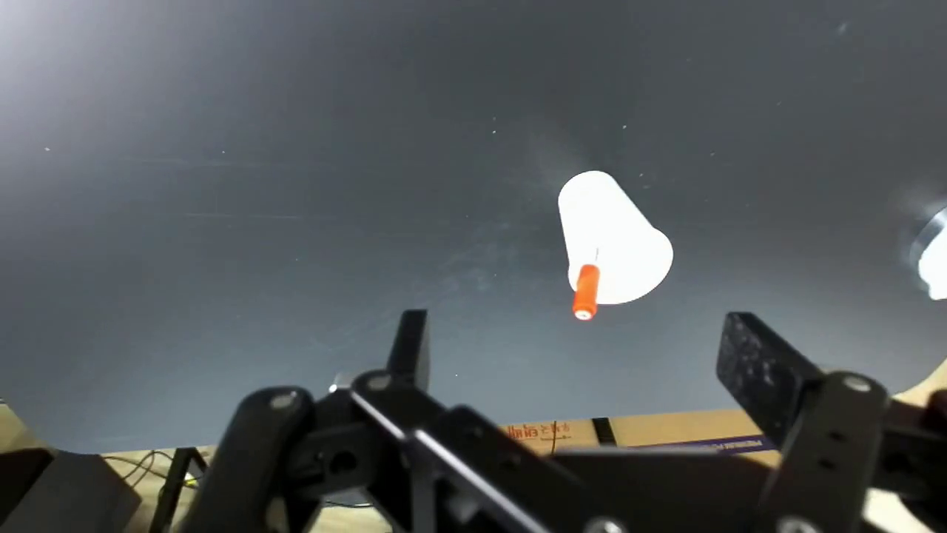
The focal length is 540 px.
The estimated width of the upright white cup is 8.9 centimeters.
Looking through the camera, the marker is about 46.5 centimeters away.
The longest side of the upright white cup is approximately 13.0 centimeters.
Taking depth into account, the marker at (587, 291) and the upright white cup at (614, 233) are 5.5 centimeters apart.
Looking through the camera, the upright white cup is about 46.7 centimeters away.
